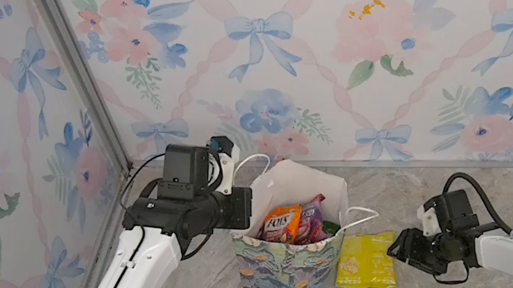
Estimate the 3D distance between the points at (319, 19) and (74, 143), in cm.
60.9
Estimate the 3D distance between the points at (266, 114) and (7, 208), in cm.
58.6
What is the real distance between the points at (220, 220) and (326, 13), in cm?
51.4
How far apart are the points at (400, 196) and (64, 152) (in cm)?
77.6
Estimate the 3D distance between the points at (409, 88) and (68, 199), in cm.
80.8
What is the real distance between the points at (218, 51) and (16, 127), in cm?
42.3
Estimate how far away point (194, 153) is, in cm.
63.2
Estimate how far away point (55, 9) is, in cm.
90.9
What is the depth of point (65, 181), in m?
1.00
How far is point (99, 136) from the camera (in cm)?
114.6
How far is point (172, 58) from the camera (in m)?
1.03
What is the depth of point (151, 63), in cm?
104.5
